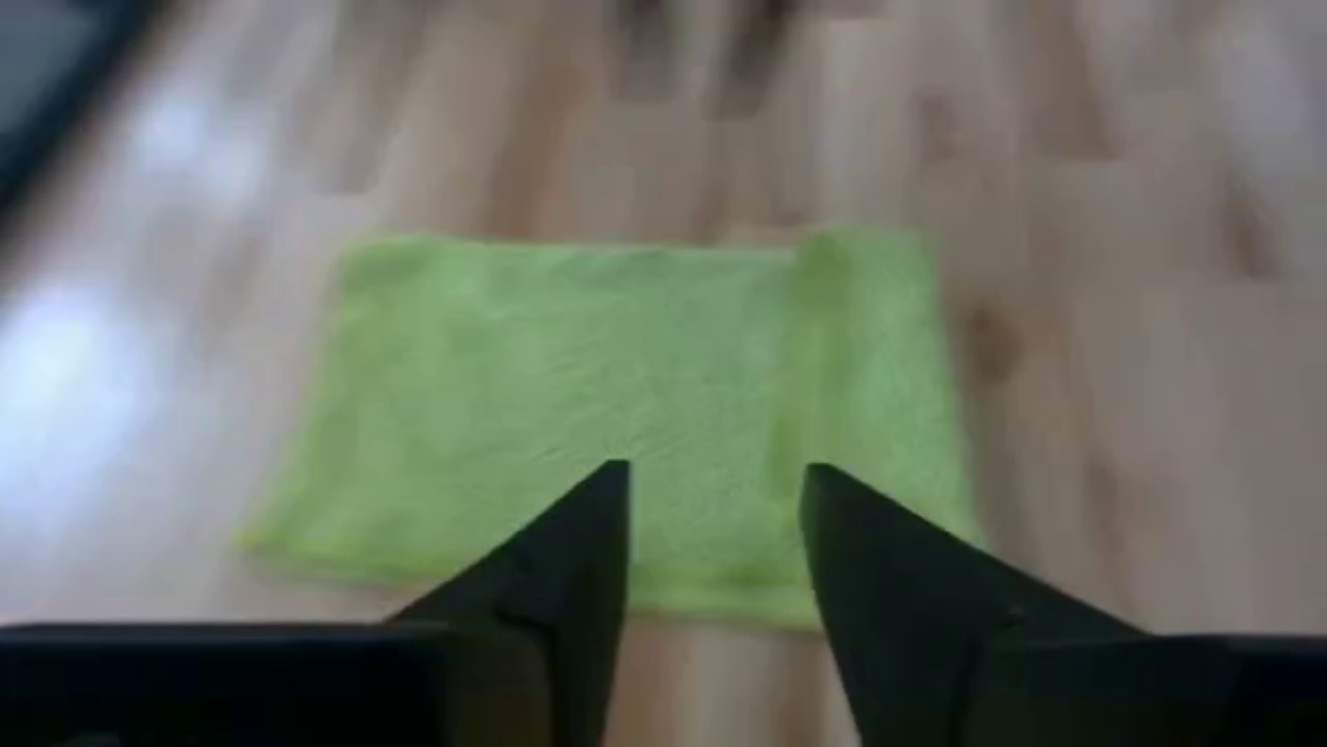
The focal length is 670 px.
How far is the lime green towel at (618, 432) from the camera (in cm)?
25.3
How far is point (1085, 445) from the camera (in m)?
0.23
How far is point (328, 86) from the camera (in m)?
0.36
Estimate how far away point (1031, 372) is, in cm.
24.7
